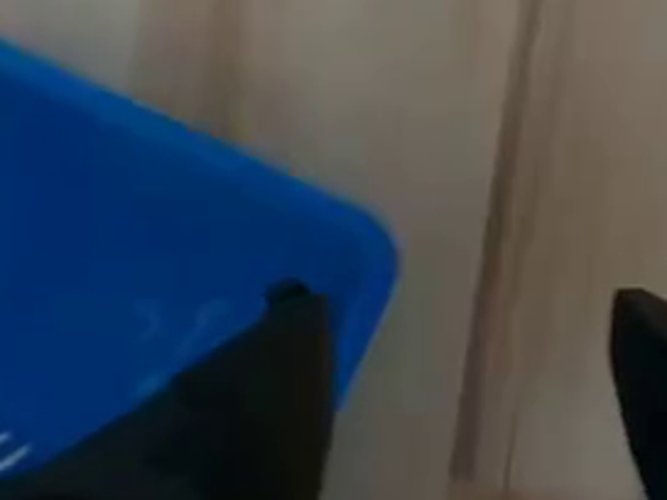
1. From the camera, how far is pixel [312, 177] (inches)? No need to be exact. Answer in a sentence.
The photo places pixel [312, 177] at a depth of 7 inches.
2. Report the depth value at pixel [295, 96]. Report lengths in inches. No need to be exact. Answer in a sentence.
Looking through the camera, pixel [295, 96] is about 7 inches away.
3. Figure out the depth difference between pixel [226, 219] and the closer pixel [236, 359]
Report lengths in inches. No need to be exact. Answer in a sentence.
The distance from the camera to pixel [226, 219] minus the distance to pixel [236, 359] comes out to 4 inches.
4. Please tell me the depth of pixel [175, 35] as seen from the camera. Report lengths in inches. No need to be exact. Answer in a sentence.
Pixel [175, 35] lies at roughly 8 inches from the camera.
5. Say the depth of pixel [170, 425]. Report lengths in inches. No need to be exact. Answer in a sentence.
Along the camera's viewing axis, pixel [170, 425] is 3 inches out.
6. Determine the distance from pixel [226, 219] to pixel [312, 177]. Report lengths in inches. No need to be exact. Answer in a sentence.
As the crow flies, pixel [226, 219] to pixel [312, 177] is 1 inch.
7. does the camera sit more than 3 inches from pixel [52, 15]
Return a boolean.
True
